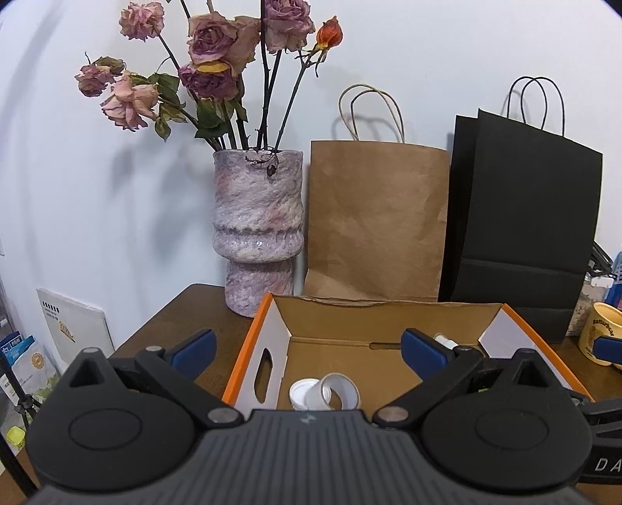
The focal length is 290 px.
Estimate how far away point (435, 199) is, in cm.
37.5
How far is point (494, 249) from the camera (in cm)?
33.3
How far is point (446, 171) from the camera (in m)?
0.367
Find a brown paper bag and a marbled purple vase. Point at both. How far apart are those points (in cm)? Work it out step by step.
Brown paper bag: pixel (376, 197), depth ~ 38.8 cm
Marbled purple vase: pixel (257, 222), depth ~ 35.6 cm
Difference in the image plane ~ 16.2 cm
Depth difference = 38.8 - 35.6 = 3.2 cm
Distance = sqrt(difference in the image plane**2 + depth difference**2) = sqrt(16.2**2 + 3.2**2) = 16.5 cm
